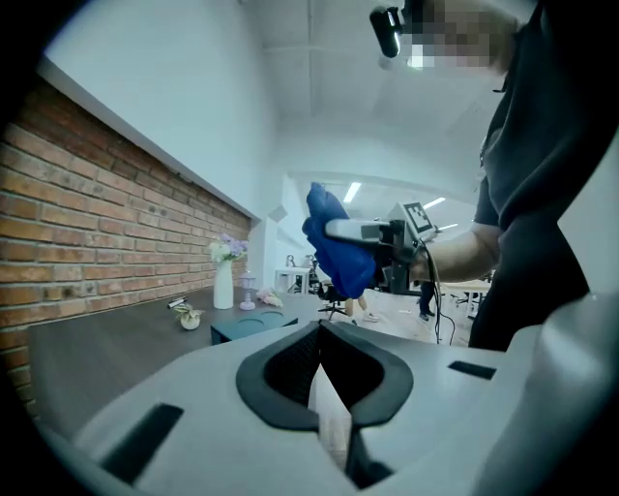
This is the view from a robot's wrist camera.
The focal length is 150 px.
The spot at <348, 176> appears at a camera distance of 1.83 m.
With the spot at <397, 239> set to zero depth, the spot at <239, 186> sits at 0.89 m.
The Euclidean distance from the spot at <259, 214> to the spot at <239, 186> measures 0.50 m.
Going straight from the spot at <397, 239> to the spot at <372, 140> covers 2.31 m.
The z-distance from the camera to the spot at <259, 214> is 1.56 m.
